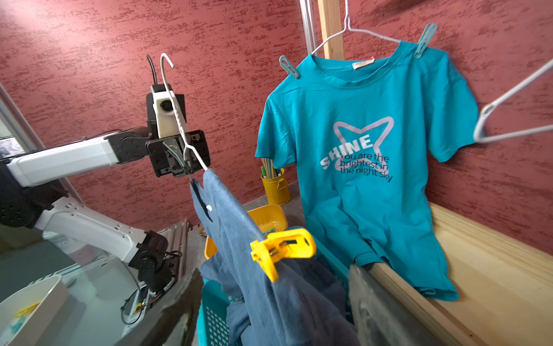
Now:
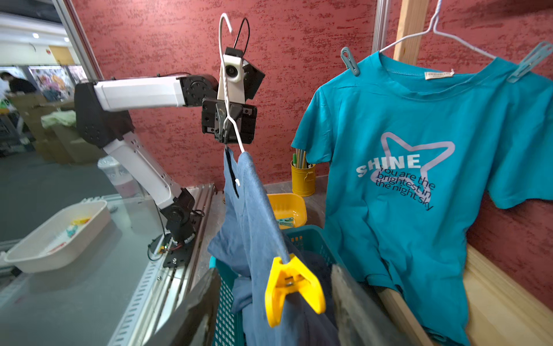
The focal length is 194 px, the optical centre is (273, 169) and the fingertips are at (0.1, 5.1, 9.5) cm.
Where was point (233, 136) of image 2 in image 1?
[196, 163]
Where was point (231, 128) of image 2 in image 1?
[190, 157]
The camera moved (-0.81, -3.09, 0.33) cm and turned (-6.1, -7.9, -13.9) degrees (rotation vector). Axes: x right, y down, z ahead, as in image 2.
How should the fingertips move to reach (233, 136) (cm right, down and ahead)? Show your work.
Same point in image 1: (196, 163)
Lens distortion: small, but non-square pixels can throw off triangulation
Estimated depth ≈ 33.1 cm
Right of the camera ≈ -6.7 cm
Down from the camera ≈ -5.2 cm
Offset = (right, down, depth) − fingertips = (-6.7, -5.2, 33.1) − (0.1, 5.1, 9.5) = (-6.8, -10.3, 23.6) cm
Between the fingers? no
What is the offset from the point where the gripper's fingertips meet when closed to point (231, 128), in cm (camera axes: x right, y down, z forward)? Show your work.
Same point in image 1: (190, 157)
Lens distortion: small
Corrected for the turn = (190, 157) rotated by (6.1, 7.9, 13.9) degrees = (226, 121)
Parallax in y = 121 − 128 = -7 px, too small to triangulate
Estimated depth ≈ 31.9 cm
Right of the camera ≈ -6.9 cm
Down from the camera ≈ -6.3 cm
Offset = (right, down, depth) − fingertips = (-6.9, -6.3, 31.9) − (0.1, 5.1, 9.5) = (-7.0, -11.4, 22.4) cm
Between the fingers? no
